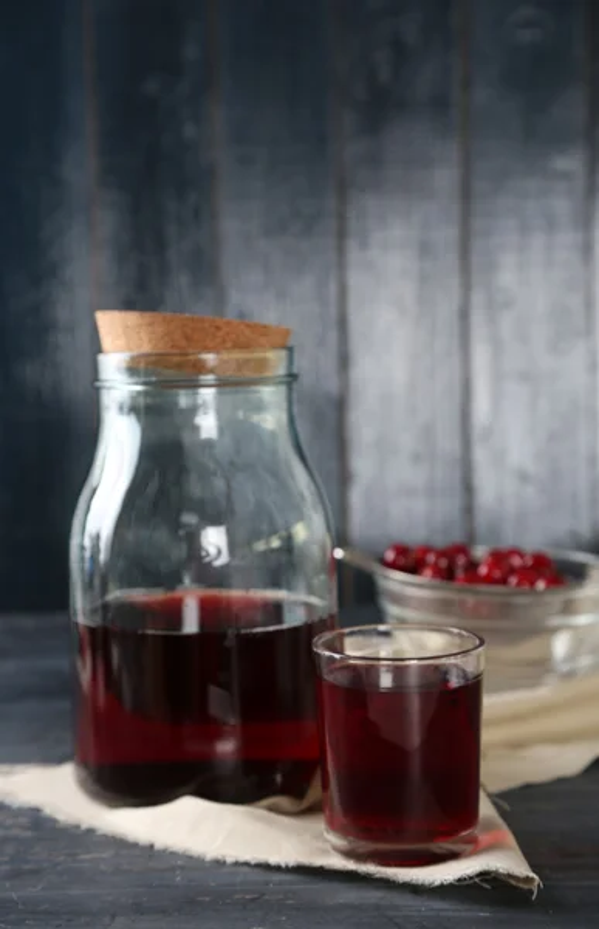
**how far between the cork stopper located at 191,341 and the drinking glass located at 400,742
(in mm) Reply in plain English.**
That's roughly 187 millimetres.

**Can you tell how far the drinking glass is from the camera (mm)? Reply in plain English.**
737 millimetres or so.

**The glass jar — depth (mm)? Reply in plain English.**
819 millimetres.

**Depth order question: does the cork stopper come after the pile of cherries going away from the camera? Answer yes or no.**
No

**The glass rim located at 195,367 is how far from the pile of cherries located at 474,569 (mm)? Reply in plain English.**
339 millimetres or so.

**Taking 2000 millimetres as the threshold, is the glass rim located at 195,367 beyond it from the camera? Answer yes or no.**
No

